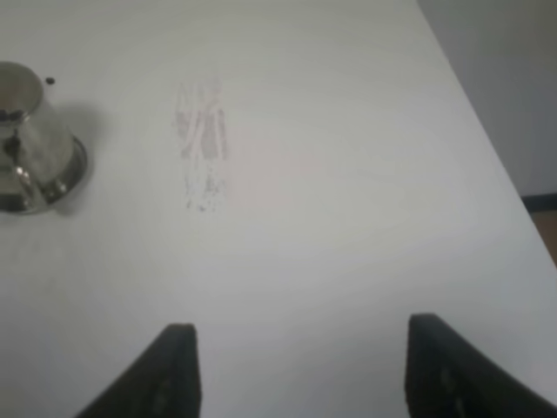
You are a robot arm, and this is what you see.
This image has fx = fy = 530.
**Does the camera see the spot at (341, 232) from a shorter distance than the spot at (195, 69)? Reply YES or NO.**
YES.

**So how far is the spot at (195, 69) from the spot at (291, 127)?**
Approx. 127 mm.

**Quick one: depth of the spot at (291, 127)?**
Approx. 507 mm.

